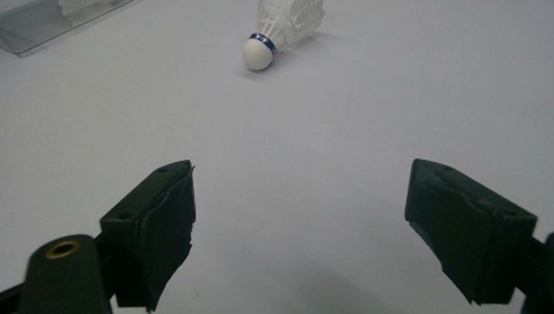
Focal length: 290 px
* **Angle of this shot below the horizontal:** 49°
